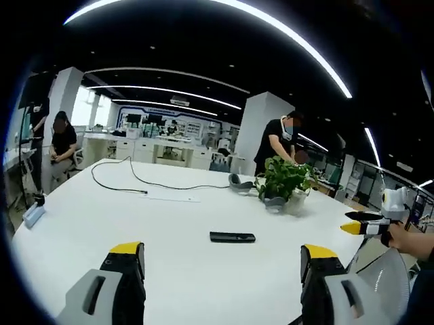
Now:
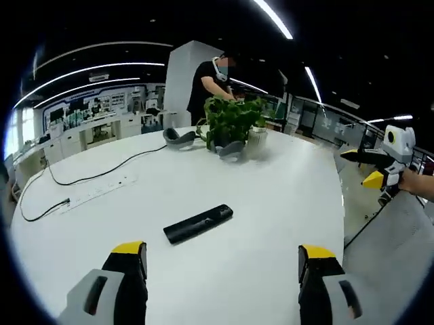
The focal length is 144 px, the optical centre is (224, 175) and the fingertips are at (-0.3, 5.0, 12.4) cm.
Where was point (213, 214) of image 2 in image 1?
[243, 236]
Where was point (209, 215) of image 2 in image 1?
[240, 236]
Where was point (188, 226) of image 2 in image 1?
[225, 236]
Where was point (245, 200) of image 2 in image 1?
[271, 239]
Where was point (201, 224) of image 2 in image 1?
[233, 238]
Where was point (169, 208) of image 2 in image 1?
[217, 225]
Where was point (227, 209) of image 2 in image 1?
[253, 237]
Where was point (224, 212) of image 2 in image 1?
[250, 238]
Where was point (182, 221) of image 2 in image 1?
[223, 233]
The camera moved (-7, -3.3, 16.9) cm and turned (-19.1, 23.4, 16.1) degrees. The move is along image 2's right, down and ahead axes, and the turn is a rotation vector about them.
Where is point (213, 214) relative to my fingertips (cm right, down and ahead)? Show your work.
In image 1: (243, 236)
Lens distortion: too large to triangulate
Estimated depth ≈ 28.7 cm
Right of the camera ≈ -2.2 cm
Down from the camera ≈ 8.0 cm
Offset = (right, down, depth) - fingertips = (-2.2, 8.0, 28.7) - (-0.3, 5.0, 12.4) = (-1.9, 3.0, 16.3) cm
Between the fingers? no
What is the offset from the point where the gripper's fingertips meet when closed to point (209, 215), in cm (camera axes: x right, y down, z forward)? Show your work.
In image 1: (240, 236)
Lens distortion: too large to triangulate
Estimated depth ≈ 28.4 cm
Right of the camera ≈ -3.0 cm
Down from the camera ≈ 8.1 cm
Offset = (right, down, depth) - fingertips = (-3.0, 8.1, 28.4) - (-0.3, 5.0, 12.4) = (-2.7, 3.1, 16.0) cm
Between the fingers? no
